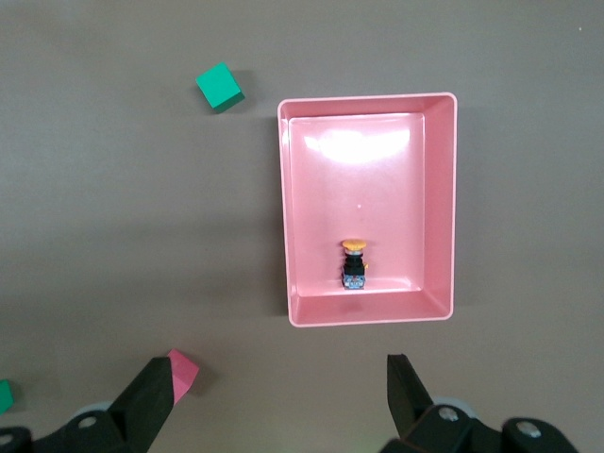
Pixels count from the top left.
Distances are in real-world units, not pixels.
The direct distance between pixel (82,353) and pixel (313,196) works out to 498 millimeters.
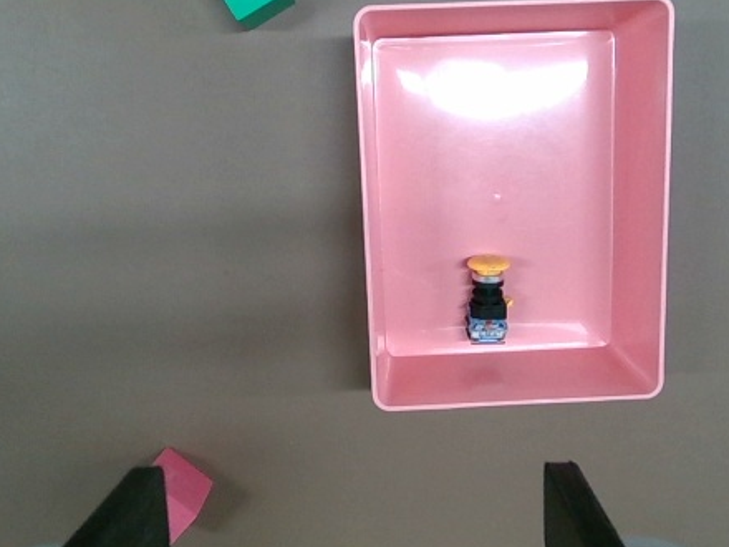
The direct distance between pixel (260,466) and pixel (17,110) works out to 411 millimeters.
